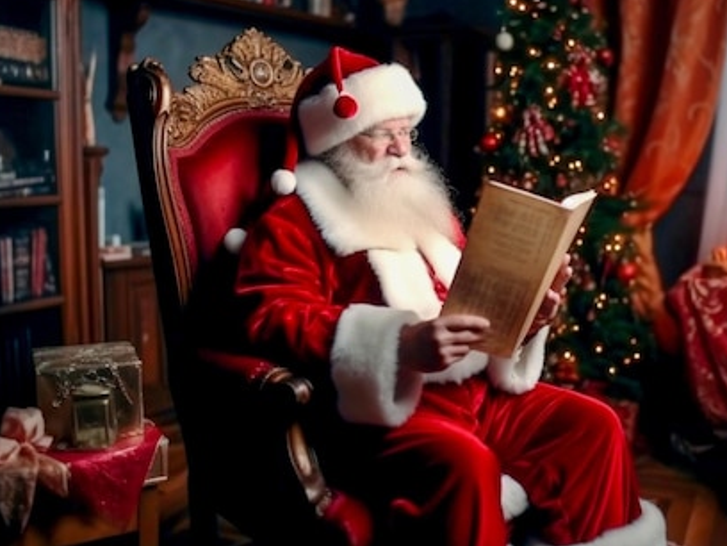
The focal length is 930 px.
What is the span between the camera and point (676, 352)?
3.47 meters

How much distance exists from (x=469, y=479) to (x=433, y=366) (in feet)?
0.65

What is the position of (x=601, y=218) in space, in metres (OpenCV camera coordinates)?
(0.85, -0.20, 3.27)

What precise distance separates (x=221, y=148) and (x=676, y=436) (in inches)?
83.0

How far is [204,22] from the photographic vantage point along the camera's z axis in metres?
3.96

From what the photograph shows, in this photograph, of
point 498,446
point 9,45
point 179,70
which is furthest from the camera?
point 179,70

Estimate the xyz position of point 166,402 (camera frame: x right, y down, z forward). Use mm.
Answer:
(-737, 485, 3544)

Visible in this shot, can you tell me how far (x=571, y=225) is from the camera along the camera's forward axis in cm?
148

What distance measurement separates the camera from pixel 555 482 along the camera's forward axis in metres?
1.67

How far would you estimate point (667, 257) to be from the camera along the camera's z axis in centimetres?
368

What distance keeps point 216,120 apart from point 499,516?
1.07 metres

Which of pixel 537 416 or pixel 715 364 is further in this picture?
pixel 715 364

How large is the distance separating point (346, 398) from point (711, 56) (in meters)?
2.40

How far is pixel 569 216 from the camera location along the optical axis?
1453 mm

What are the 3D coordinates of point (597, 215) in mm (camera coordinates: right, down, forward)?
(848, -209, 3297)

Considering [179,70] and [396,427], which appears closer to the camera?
[396,427]

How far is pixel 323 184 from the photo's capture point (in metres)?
1.95

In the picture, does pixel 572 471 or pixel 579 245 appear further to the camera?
pixel 579 245

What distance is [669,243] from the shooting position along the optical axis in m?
3.67

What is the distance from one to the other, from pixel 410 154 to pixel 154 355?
5.97 ft

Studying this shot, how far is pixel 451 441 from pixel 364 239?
0.51 metres

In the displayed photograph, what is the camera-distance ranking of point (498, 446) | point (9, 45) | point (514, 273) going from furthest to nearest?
point (9, 45), point (498, 446), point (514, 273)

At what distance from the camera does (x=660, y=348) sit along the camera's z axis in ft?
11.5
